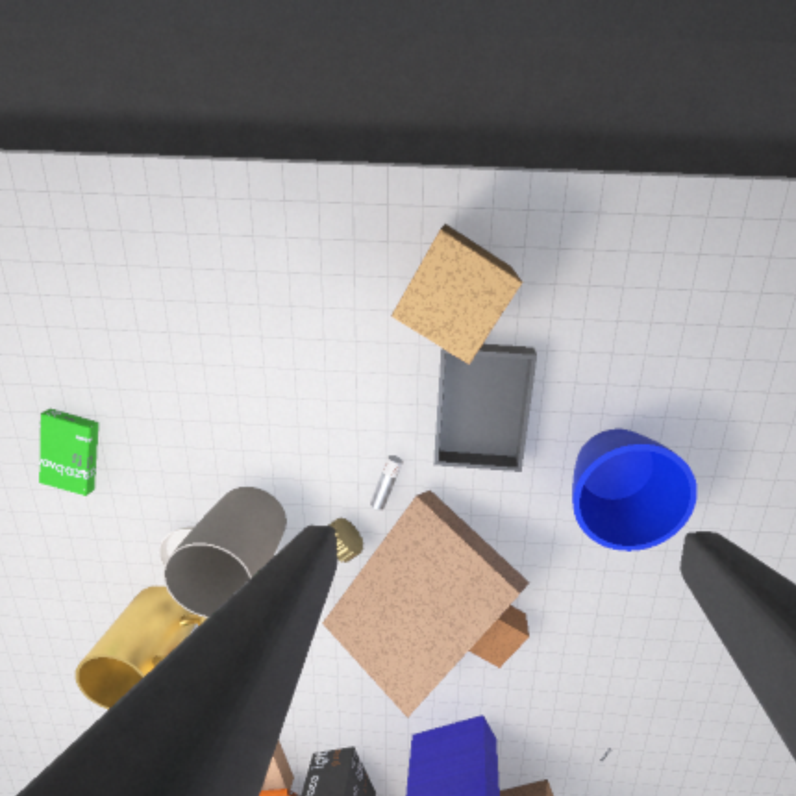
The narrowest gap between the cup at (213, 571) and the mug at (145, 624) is 2.6 in.
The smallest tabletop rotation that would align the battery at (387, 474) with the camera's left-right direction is 70 degrees.
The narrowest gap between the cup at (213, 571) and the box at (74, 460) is 4.5 in.
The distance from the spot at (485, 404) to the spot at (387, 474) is 4.1 in.
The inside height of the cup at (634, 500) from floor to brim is 2.2 in.
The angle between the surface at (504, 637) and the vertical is 89 degrees.
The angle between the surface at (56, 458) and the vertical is 90 degrees.
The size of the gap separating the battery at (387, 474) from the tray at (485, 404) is 1.1 in.
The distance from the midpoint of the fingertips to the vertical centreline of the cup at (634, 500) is 7.6 in.
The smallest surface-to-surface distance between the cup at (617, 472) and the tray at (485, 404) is 1.6 in.
